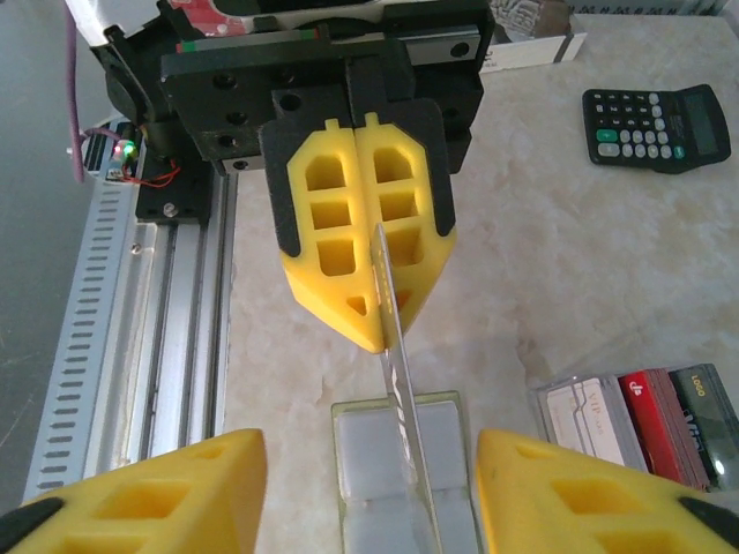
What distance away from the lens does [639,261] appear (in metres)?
0.473

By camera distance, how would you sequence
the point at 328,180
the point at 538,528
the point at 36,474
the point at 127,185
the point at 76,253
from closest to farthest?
the point at 538,528 < the point at 328,180 < the point at 36,474 < the point at 76,253 < the point at 127,185

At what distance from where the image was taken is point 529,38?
0.560 m

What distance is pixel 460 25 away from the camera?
14.5cm

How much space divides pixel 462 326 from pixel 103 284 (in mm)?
337

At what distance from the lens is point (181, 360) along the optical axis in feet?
1.291

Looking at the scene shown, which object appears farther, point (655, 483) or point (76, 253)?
point (76, 253)

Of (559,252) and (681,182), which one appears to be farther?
(681,182)

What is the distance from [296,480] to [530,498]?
0.329 metres

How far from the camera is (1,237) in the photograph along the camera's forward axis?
17.03 inches

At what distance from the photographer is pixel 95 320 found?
403 mm

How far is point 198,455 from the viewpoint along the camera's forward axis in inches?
3.07

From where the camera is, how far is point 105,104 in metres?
0.517

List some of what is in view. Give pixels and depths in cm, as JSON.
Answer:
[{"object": "credit card", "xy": [398, 341], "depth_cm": 11.0}]

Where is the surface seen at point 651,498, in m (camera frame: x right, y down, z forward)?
(0.040, 0.031, 0.064)

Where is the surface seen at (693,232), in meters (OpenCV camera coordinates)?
(0.357, -0.054, 0.495)

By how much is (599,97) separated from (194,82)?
57.1 centimetres

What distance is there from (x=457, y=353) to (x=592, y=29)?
0.539 metres
